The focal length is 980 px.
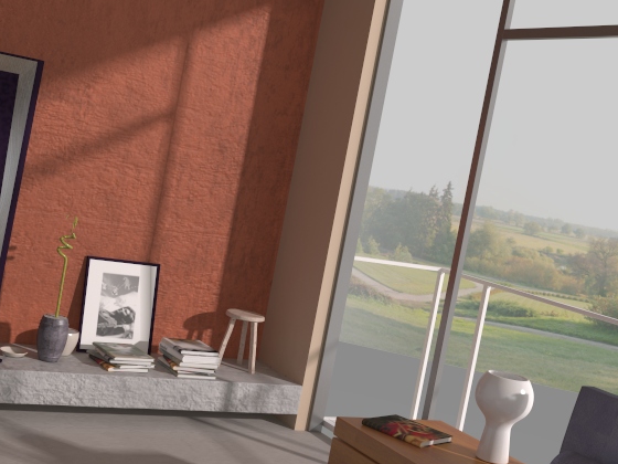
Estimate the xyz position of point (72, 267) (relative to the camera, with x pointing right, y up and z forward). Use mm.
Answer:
(-1374, -208, 5628)

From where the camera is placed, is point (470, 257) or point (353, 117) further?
point (470, 257)

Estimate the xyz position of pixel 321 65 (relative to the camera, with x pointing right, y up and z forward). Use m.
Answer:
(0.08, 1.04, 6.14)

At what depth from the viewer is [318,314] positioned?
585cm

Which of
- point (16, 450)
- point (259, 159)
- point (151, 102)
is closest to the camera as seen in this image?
point (16, 450)

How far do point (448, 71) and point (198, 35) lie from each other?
56.3ft

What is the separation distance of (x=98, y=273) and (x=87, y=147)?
738 millimetres

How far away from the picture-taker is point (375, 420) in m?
4.07

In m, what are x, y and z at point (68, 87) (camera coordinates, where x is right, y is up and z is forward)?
(-1.36, 0.81, 5.46)

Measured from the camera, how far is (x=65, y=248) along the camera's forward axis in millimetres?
5277

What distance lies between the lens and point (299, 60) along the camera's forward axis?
20.3 ft

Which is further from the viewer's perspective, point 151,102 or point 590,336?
point 590,336

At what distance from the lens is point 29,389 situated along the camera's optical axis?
5010mm

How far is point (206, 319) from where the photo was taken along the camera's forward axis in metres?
6.13

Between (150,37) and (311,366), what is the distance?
7.11 feet

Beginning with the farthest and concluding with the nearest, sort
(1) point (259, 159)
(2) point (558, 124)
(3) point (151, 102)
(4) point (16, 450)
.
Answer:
(2) point (558, 124), (1) point (259, 159), (3) point (151, 102), (4) point (16, 450)

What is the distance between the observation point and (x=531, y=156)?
22.2m

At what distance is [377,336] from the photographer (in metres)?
22.8

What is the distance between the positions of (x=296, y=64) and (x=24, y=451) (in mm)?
2910

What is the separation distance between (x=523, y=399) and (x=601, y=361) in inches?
761

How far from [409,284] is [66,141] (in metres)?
17.6

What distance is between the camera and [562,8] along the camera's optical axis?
72.0 ft
